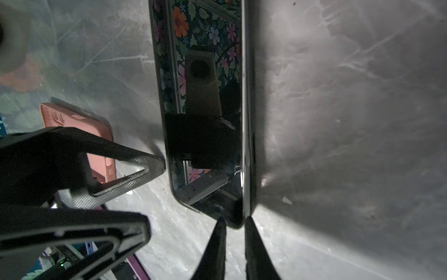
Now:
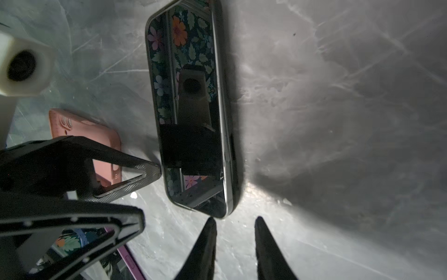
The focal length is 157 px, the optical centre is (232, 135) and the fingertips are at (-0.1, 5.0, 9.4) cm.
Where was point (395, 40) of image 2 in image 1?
[423, 2]
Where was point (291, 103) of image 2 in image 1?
[291, 89]
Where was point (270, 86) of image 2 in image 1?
[267, 69]
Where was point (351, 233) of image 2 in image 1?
[359, 237]
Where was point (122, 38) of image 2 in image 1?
[104, 22]
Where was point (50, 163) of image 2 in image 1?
[37, 158]
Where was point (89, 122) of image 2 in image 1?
[80, 116]
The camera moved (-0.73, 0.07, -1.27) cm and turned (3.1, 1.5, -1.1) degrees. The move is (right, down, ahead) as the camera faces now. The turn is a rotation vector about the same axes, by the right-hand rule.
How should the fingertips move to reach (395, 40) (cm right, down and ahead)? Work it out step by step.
Match in image 1: (423, 2)
Lens distortion: small
Without the rotation = (423, 2) rotated by (-3.1, -1.5, 1.1) degrees = (408, 23)
Parallax in y = 23 - 40 = -17 px
Pixels from centre = 23 - 135 = -112 px
Depth = (focal length * move down - pixels from centre * move ahead) / parallax = (157 * 0.07 - (-112) * (-1.27)) / (-17) = (10.99 - 142.24) / (-17) = -131.25 / (-17) = 7.7 cm
Right of the camera ~ 8.0 cm
Down from the camera ~ -4.4 cm
From the fingertips = (right, down, depth) - fingertips = (8.0, -4.4, 7.7) - (-0.1, 5.0, 9.4) = (8.1, -9.4, -1.7) cm
Would the fingertips close on that exact spot? no
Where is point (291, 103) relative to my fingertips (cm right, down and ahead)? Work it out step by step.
Match in image 1: (291, 89)
Lens distortion: small
Without the rotation = (291, 89) rotated by (-3.1, -1.5, 1.1) degrees = (286, 100)
Parallax in x = 286 - 291 = -5 px, too small to triangulate
Estimated depth ~ 9.9 cm
Right of the camera = (x - centre x) * depth / focal length = (291 - 232) * 9.9 / 157 = 3.7 cm
Down from the camera = (y - centre y) * depth / focal length = (103 - 135) * 9.9 / 157 = -2.0 cm
From the fingertips = (right, down, depth) - fingertips = (3.7, -2.0, 9.9) - (-0.1, 5.0, 9.4) = (3.8, -7.0, 0.5) cm
Would the fingertips close on that exact spot? no
